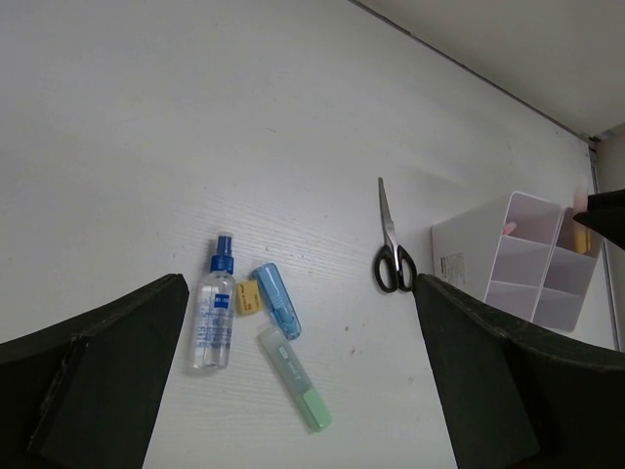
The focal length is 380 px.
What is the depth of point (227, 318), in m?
0.357
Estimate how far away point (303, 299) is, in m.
0.426
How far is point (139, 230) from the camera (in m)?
0.365
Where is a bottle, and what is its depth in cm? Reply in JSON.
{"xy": [216, 292], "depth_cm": 35.7}
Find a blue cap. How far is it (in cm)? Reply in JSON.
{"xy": [222, 261], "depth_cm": 37.2}
